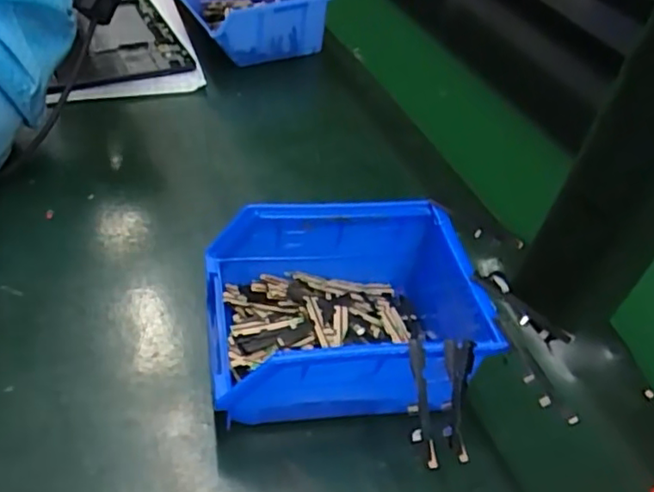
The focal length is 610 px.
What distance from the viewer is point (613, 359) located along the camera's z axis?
1.261 feet

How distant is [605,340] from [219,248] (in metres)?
0.239

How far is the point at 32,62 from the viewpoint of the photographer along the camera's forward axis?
0.401 m

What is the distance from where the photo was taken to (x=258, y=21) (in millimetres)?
567

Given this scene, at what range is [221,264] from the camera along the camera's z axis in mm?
358

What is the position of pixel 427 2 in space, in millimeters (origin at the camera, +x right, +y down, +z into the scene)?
(151, -371, 932)

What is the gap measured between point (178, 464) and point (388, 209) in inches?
7.07

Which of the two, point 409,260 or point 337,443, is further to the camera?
point 409,260

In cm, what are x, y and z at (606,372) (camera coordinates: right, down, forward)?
(16.2, 7.3, 38.0)

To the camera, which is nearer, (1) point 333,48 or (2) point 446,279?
(2) point 446,279

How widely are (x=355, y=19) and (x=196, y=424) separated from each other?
0.702 metres

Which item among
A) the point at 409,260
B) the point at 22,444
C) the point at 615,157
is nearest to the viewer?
the point at 22,444

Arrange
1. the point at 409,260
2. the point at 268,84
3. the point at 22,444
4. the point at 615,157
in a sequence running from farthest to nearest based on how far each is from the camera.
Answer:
the point at 268,84
the point at 409,260
the point at 615,157
the point at 22,444

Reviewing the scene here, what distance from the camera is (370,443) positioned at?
33.2 centimetres

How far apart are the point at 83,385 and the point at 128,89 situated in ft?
1.006

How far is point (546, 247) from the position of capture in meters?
0.379

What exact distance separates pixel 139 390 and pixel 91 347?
4.1 cm

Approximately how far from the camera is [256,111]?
56.9cm

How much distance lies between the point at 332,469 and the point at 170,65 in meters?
0.421

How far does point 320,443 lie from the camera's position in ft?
1.074

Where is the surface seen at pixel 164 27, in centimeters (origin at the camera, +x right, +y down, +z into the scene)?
(-17.0, -22.9, 61.6)

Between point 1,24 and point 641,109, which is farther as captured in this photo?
point 1,24

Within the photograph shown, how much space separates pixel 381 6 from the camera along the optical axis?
2.885 feet
